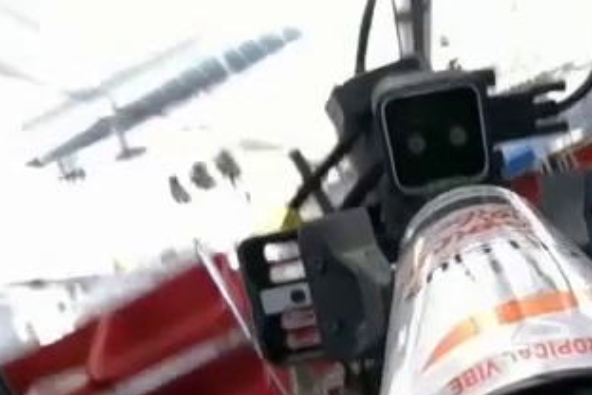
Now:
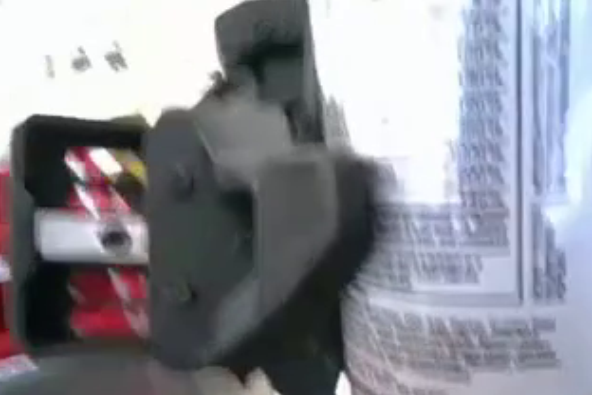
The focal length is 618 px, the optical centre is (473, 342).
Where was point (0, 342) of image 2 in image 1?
out of view
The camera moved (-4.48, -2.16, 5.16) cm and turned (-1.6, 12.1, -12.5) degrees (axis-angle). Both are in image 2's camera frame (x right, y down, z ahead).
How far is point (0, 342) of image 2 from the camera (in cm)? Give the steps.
Match in image 1: out of view, so can't triangulate
Depth ≈ 202.1 cm
